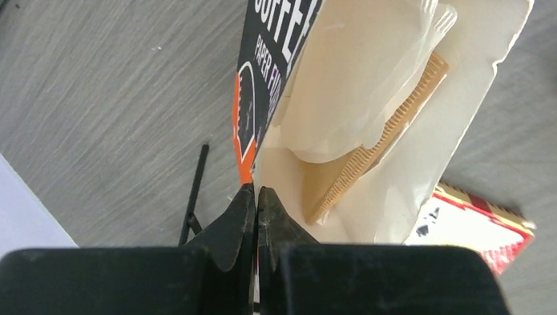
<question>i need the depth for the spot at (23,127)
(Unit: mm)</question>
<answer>about 373 mm</answer>
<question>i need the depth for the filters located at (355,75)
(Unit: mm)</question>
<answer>about 116 mm</answer>
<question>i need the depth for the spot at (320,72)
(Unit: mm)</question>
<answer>about 121 mm</answer>
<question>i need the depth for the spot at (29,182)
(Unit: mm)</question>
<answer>about 410 mm</answer>
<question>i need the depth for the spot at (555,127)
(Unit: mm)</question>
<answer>about 213 mm</answer>
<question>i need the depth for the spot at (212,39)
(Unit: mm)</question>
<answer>about 260 mm</answer>
